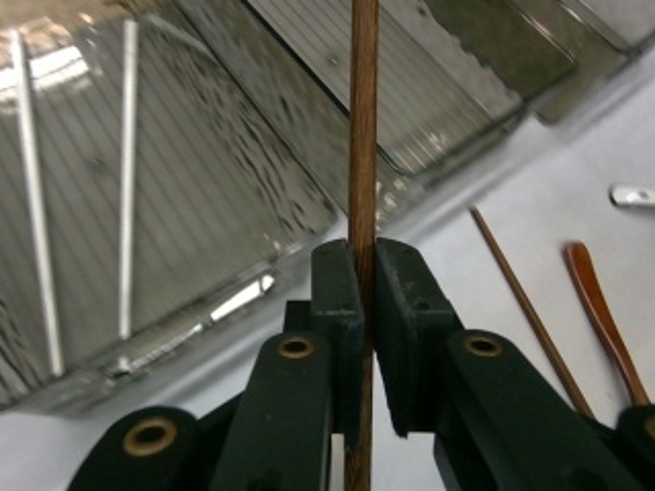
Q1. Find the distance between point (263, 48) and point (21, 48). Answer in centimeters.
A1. 16.9 centimeters

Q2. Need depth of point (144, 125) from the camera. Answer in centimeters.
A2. 28.4 centimeters

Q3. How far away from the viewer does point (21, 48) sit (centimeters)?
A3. 29.0 centimeters

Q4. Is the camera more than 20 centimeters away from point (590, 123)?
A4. yep

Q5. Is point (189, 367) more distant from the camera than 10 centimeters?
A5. yep

